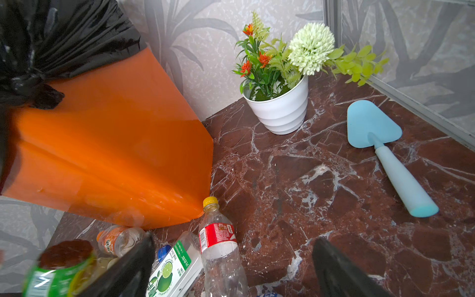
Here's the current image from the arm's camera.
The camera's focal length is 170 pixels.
If the blue trowel at pixel (380, 143) were pushed sideways until it fit snugly against the red-labelled bottle at pixel (218, 234), which way would it travel in the photo, left or right?
Answer: left
Which direction, right or left, do you sweep the blue trowel at pixel (380, 143) to get it farther from the gripper, as the camera sees it?
Answer: right
Reading the photo row by row from the bottom, which of the blue trowel at pixel (380, 143) or the red-labelled bottle at pixel (218, 234) would you reach first?
Answer: the red-labelled bottle
